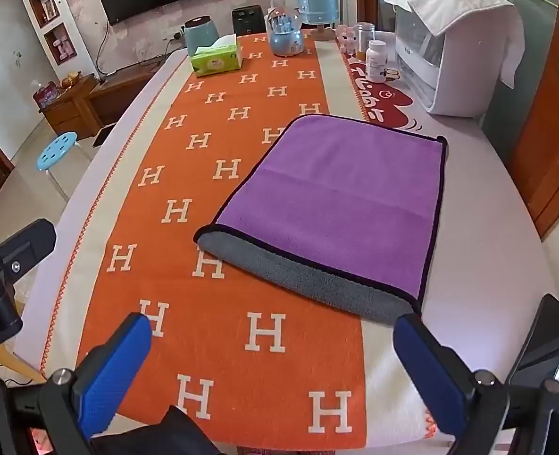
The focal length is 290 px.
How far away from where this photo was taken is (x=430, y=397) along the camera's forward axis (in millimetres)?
76

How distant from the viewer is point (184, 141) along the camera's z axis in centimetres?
54.9

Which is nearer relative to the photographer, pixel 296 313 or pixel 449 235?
pixel 296 313

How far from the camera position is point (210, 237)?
373mm

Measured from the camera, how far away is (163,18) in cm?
180.3

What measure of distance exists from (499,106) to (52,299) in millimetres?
975

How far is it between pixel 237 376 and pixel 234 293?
0.337ft

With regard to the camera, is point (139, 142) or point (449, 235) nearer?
point (449, 235)

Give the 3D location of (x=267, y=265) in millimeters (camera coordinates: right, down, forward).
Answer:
(-14, 46, 347)

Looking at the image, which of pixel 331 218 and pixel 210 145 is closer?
pixel 331 218

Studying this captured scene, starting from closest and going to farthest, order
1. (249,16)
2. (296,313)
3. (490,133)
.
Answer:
(296,313) → (490,133) → (249,16)

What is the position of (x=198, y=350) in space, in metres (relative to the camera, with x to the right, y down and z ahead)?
(-0.094, 0.144, 0.307)

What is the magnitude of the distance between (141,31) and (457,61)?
2535mm

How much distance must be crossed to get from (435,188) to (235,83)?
21.54 inches

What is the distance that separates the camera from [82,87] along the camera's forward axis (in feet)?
6.237

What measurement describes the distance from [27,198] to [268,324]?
2755mm

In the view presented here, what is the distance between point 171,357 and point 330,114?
1.663 feet

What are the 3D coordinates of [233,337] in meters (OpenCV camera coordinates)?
(-0.052, 0.126, 0.314)

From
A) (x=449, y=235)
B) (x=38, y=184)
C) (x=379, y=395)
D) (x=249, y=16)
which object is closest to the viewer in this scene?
(x=379, y=395)

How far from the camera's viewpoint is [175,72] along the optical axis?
80.0 cm

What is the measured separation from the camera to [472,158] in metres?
0.437

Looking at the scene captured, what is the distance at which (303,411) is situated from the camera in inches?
10.10

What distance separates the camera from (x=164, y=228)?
16.52 inches
